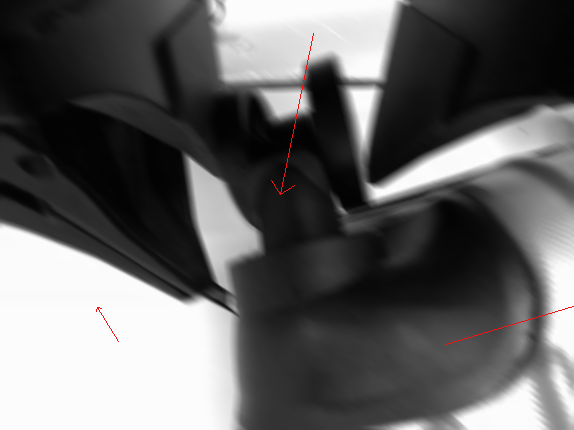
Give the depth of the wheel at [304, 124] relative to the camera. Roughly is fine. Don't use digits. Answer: One hundred nineteen millimetres.
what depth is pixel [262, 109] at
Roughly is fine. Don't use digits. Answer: One hundred twenty-five millimetres.
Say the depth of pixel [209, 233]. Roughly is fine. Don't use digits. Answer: Three hundred eighteen millimetres.
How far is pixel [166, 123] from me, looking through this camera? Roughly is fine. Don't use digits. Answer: Eighty-five millimetres.
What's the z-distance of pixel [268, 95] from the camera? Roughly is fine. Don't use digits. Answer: Three hundred thirty-nine millimetres.
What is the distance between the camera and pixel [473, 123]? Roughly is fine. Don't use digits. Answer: Eighty-three millimetres.
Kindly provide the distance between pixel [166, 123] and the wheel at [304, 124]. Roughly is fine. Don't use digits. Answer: Fifty millimetres.
